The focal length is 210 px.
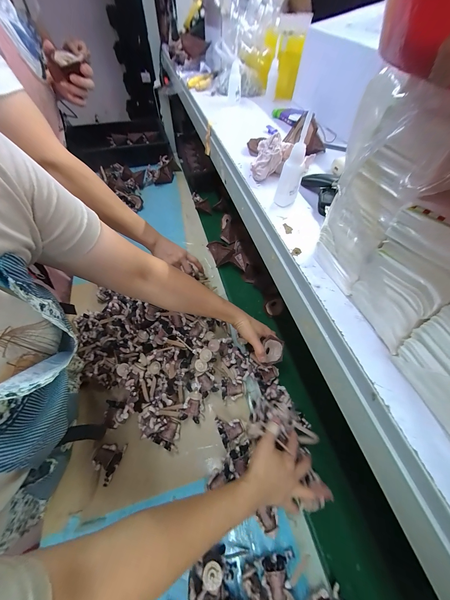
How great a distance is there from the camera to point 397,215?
0.467 feet

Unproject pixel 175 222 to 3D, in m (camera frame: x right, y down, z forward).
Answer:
(-0.196, -0.306, 0.842)

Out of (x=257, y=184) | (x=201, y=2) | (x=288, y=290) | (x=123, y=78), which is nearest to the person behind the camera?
(x=288, y=290)

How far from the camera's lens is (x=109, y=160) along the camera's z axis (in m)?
1.117

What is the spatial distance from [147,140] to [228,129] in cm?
85.1

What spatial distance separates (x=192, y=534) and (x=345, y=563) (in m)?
0.302

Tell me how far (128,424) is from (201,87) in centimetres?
81.6

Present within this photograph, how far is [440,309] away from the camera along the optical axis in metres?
0.131

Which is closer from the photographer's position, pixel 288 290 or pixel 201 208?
pixel 288 290

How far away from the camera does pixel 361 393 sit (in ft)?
0.561

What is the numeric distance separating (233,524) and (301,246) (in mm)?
376

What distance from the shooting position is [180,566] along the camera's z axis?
24.4cm

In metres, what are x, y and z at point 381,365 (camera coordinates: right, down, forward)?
(0.122, 0.051, 0.167)

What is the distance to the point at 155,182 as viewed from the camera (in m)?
0.971

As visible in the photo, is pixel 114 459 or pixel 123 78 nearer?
pixel 114 459

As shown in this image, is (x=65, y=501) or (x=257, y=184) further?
(x=65, y=501)

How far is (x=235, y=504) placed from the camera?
0.300 metres

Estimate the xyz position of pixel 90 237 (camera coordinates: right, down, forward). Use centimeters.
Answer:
(-16.7, -7.8, 26.6)

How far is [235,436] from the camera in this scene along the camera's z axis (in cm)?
42.9

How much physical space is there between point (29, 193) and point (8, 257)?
62mm

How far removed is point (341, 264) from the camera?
20.2 centimetres

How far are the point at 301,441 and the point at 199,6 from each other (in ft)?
3.866

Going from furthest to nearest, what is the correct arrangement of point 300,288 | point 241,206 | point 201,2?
1. point 201,2
2. point 241,206
3. point 300,288
